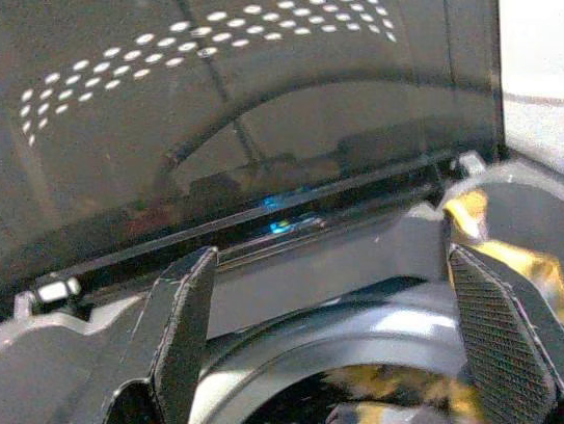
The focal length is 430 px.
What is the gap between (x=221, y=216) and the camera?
1.093 ft

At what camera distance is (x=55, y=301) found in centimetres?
32.4

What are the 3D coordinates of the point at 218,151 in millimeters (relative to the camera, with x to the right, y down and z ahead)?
(-46, -44, 305)

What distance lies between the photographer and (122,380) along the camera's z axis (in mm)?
67

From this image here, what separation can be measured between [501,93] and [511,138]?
4.7cm

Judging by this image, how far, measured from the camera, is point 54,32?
254 millimetres

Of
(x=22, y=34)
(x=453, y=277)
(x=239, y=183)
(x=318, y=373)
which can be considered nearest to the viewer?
(x=453, y=277)

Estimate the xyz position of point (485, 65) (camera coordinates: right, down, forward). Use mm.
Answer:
(149, -107, 310)

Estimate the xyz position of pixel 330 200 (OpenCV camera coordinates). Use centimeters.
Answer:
(3.9, -1.0, 33.9)

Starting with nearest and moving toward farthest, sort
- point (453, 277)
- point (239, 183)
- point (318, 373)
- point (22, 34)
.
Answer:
point (453, 277)
point (22, 34)
point (239, 183)
point (318, 373)

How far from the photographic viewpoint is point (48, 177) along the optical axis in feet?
0.96

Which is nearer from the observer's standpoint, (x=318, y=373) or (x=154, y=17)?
(x=154, y=17)

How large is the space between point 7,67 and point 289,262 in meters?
0.23

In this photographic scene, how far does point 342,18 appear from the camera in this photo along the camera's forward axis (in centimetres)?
27.8

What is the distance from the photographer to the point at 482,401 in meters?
0.09

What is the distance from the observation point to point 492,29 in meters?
0.30

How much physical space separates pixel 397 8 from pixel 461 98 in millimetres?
84

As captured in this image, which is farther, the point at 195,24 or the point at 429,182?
the point at 429,182

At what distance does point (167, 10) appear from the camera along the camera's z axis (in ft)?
0.84

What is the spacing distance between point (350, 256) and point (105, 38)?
0.23 metres

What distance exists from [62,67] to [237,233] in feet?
0.55

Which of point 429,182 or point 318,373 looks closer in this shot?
point 429,182

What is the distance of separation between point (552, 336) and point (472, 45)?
0.920 ft
